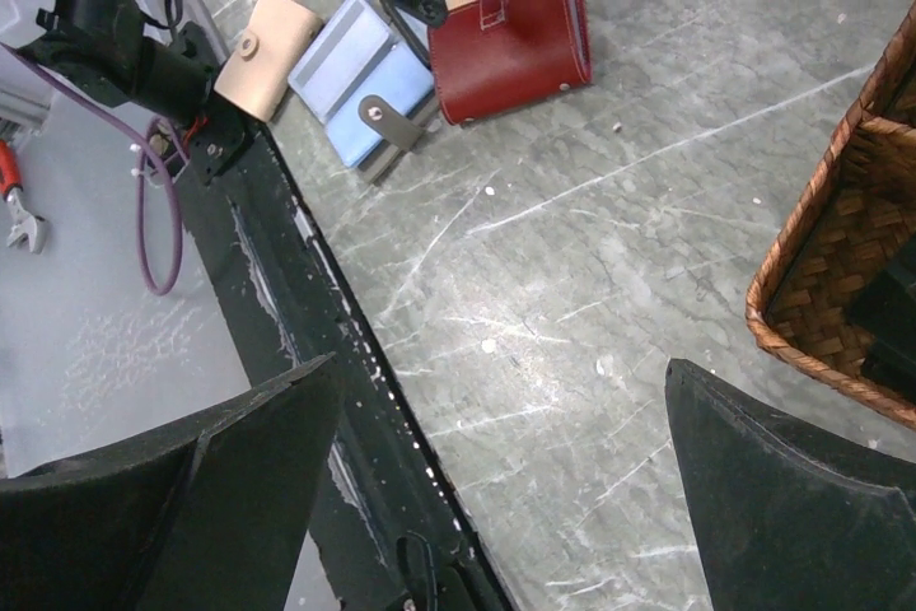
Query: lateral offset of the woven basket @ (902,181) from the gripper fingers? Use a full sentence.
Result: The left-right offset of the woven basket @ (902,181) with respect to the end effector is 0.176 m to the right.
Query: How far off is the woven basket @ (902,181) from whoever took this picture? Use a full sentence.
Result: Seen from the camera, the woven basket @ (902,181) lies at a depth of 0.245 m.
